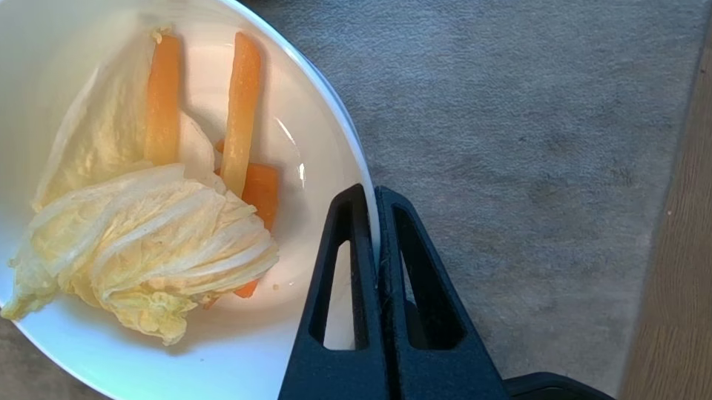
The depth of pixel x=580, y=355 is 34 in.
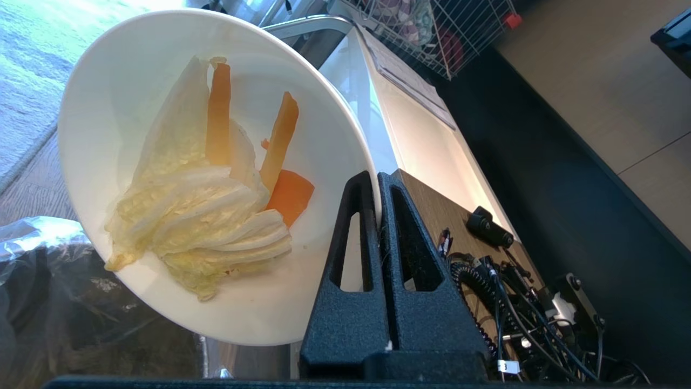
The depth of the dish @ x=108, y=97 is 5 in.
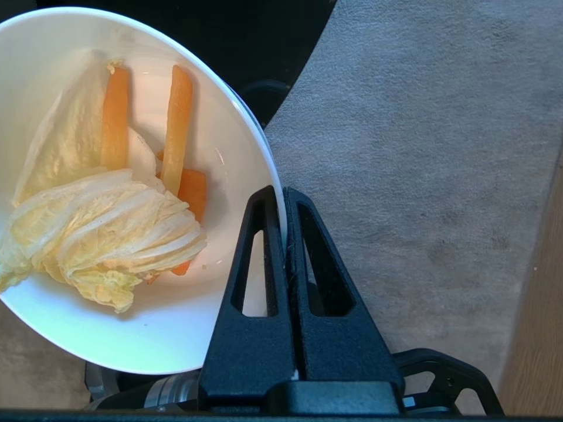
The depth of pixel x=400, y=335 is 35 in.
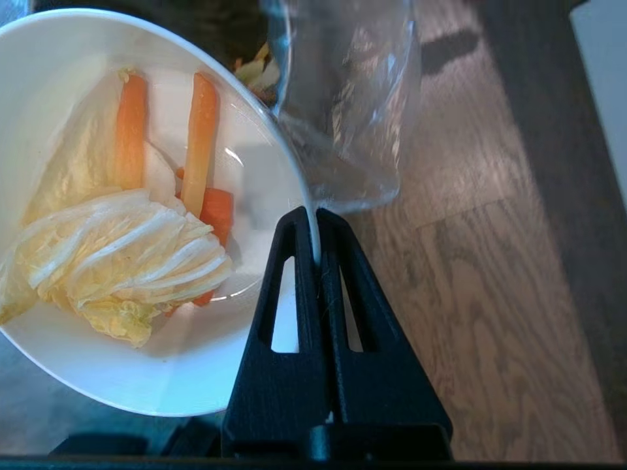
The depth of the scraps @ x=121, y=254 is 5 in.
